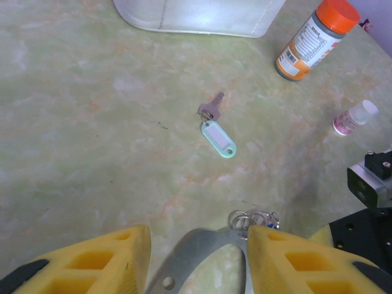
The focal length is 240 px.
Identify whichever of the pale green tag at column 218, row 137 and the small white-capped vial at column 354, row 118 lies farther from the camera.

small white-capped vial

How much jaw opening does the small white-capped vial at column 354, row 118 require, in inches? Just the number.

1.0

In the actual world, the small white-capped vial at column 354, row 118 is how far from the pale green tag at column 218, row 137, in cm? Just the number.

20.1

